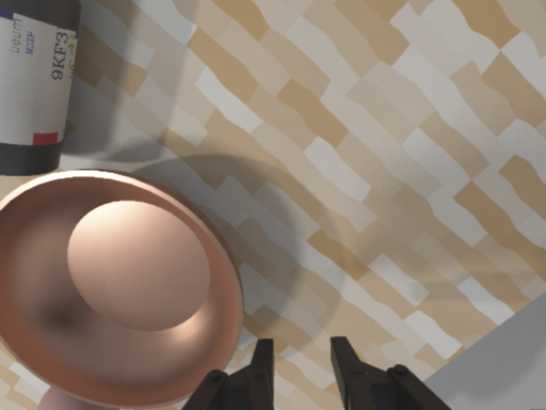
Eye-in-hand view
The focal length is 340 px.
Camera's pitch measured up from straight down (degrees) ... 18
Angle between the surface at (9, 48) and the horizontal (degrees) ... 40
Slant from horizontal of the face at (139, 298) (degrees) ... 0
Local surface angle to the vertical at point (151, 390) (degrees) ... 15
